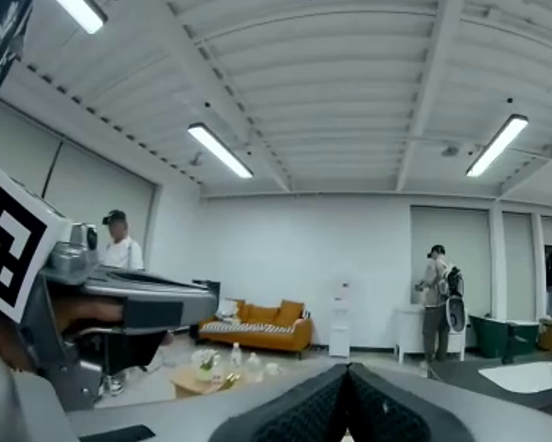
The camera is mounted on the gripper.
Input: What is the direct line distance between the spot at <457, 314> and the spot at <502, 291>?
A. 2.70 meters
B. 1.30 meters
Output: B.
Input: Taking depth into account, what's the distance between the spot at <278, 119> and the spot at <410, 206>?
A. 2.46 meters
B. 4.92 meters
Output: A.
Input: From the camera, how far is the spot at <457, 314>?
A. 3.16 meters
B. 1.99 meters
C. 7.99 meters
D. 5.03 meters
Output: B.
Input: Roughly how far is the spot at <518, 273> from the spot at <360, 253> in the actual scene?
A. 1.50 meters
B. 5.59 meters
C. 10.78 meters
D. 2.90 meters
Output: D.
